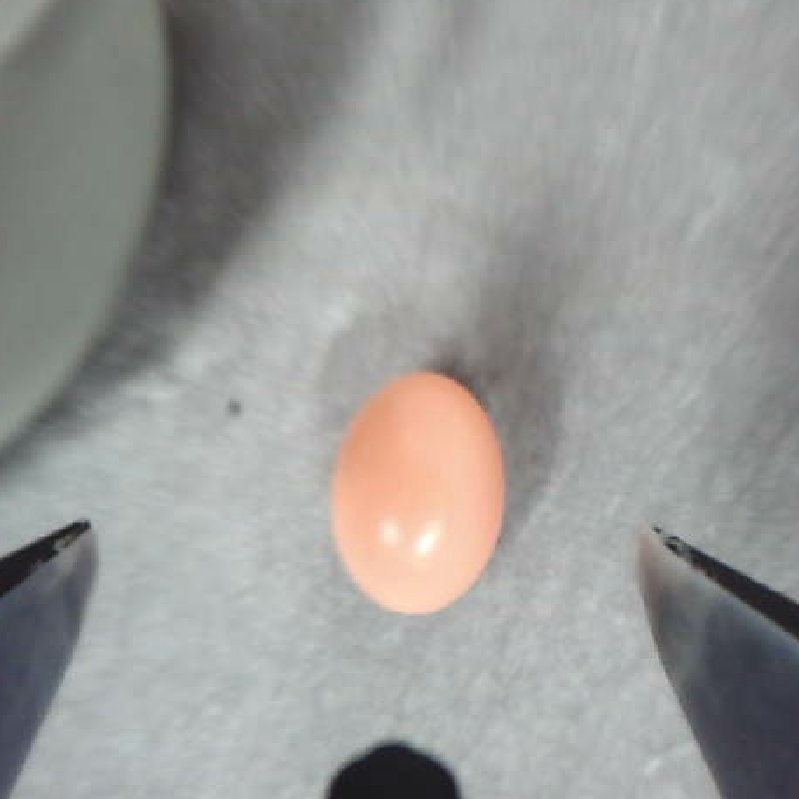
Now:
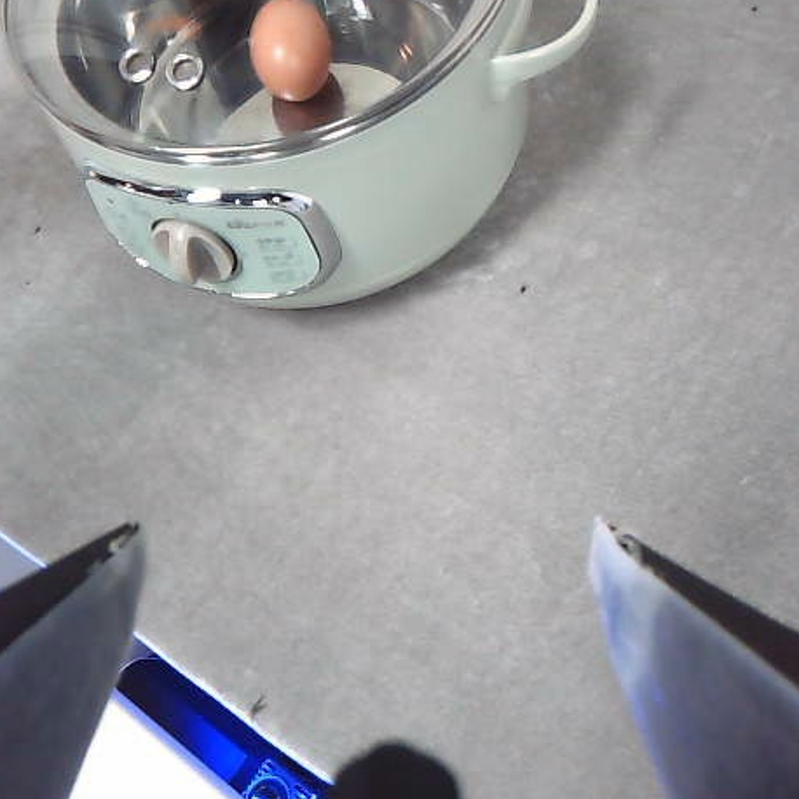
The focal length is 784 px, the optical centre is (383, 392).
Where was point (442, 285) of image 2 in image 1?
[93, 418]
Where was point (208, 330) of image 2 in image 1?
out of view
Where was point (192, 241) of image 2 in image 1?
out of view
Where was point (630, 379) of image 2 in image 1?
hidden
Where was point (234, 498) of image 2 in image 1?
out of view
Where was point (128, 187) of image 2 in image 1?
out of view
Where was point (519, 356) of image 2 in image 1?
[238, 551]
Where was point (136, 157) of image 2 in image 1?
out of view
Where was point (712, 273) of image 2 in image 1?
[566, 336]
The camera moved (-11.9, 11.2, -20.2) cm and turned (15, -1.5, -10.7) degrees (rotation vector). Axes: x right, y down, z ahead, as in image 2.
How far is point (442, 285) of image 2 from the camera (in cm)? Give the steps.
Same point in image 1: (93, 418)
Lens distortion: small
Corrected for the turn = (93, 418) rotated by (-15, 1.5, 10.7) degrees = (87, 572)
Parallax in x = 87 - 442 = -355 px
Pixels from centre = 87 - 383 = -296 px
Depth = (focal length · move right - pixels from centre · move ahead) / parallax = (784 · (-11.9) - (-296) · (-20.2)) / (-355) = (-9329.6 - 5979.2) / (-355) = -15308.8 / (-355) = 43.1 cm
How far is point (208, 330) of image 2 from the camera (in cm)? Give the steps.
Same point in image 1: out of view, so can't triangulate
Depth ≈ 44.4 cm
